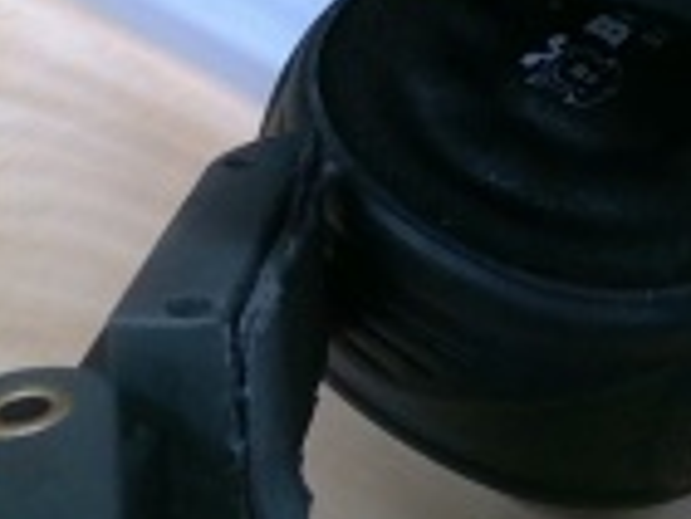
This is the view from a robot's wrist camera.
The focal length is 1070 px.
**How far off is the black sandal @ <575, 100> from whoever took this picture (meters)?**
0.097

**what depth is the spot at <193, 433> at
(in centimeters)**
7.4

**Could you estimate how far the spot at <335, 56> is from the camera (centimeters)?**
10.9

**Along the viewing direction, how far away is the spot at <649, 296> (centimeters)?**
8.7

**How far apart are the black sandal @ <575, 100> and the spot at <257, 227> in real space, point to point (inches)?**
1.3

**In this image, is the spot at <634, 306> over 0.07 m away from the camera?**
yes

